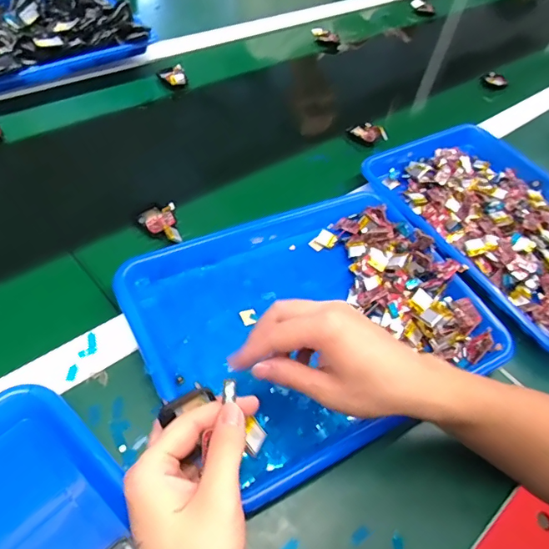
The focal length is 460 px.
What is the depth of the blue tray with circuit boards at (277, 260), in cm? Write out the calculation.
Edge pixels: (153, 381), (413, 226)
Real size ≈ 29.2 cm
Size in the image = √((413 − 153)² + (381 − 226)²) = 303 px
Depth = focal length × real size ÷ size in the image = 460 × 29.2 ÷ 303 = 44.3 cm
